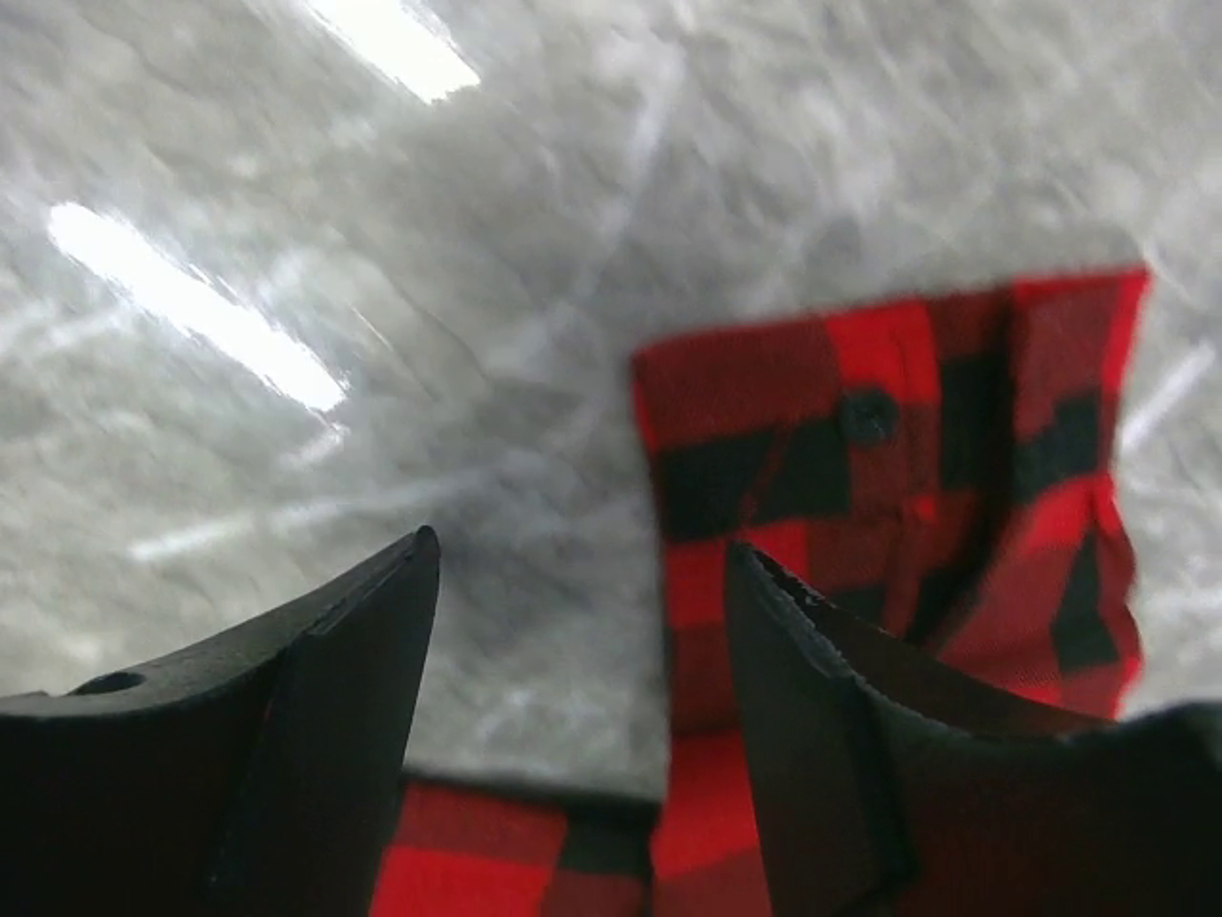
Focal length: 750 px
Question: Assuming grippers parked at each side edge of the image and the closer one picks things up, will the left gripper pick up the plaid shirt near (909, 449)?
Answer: no

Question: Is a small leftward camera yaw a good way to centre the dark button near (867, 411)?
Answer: no

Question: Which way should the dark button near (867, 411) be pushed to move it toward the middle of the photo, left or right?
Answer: left

